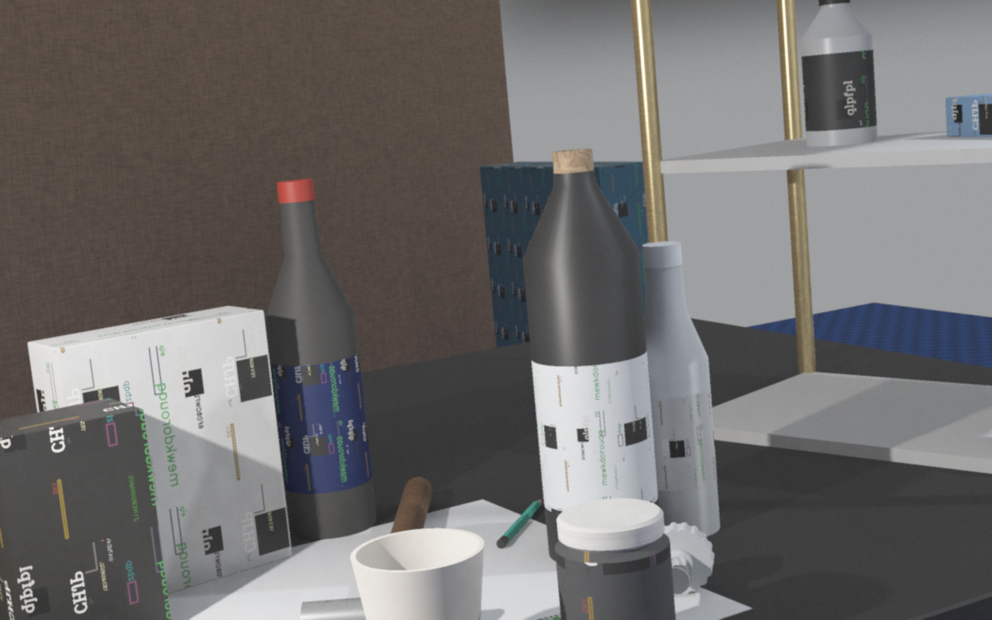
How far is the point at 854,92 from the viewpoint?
1390 mm

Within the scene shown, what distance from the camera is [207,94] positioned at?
4635mm

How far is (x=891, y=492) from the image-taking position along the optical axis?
1.198 m

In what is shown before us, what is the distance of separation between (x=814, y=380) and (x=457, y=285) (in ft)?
14.117

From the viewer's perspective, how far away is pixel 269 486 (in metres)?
1.156

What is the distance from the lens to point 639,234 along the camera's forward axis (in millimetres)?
3941

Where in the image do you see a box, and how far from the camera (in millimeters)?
[189, 429], 1109 millimeters

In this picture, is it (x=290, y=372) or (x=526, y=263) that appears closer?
(x=526, y=263)

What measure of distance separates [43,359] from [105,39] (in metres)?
3.417

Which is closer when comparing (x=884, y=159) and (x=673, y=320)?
(x=673, y=320)

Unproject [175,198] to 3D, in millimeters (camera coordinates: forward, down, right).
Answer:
(4518, -350, -1010)

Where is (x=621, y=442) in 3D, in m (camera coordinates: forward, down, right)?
(1.064, 0.099, 0.093)

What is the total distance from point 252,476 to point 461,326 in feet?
15.545

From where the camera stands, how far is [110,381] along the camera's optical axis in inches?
42.00

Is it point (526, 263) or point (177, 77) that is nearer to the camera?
point (526, 263)

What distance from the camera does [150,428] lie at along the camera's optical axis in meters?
1.089

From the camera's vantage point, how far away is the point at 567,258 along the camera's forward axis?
1.043m

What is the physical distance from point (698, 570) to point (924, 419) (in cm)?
47.0

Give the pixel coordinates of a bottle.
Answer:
(838, 78)
